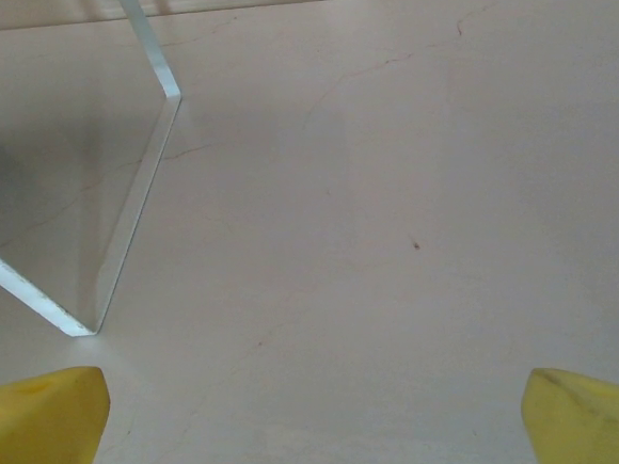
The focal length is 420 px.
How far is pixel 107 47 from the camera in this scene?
1.352ft

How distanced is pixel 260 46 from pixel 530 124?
228 millimetres

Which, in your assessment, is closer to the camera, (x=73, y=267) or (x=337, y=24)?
(x=73, y=267)

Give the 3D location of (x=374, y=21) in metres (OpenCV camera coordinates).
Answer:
(0.055, -0.178, 0.356)

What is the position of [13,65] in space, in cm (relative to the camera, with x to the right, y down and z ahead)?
(-29.7, -16.7, 42.0)

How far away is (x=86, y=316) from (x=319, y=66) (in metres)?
0.236

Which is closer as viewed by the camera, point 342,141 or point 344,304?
point 344,304

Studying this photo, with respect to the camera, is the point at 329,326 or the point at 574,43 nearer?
the point at 329,326

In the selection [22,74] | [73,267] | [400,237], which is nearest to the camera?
[400,237]

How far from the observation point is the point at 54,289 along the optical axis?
0.220 meters

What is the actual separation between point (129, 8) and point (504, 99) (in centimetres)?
24.6

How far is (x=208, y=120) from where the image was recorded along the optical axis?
300 millimetres

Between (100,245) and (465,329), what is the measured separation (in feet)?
0.641

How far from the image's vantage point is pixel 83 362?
0.188 meters

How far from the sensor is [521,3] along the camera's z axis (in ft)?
1.105

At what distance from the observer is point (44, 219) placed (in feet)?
0.846

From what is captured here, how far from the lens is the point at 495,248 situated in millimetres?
193

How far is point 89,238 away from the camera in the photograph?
9.48 inches

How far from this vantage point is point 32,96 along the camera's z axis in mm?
370

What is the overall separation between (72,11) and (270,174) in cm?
38.0

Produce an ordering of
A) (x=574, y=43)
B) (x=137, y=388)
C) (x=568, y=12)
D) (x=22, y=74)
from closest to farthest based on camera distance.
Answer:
(x=137, y=388) → (x=574, y=43) → (x=568, y=12) → (x=22, y=74)

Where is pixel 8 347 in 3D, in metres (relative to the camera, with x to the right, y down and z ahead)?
(-0.146, 0.056, 0.201)

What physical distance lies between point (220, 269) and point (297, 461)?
0.098m
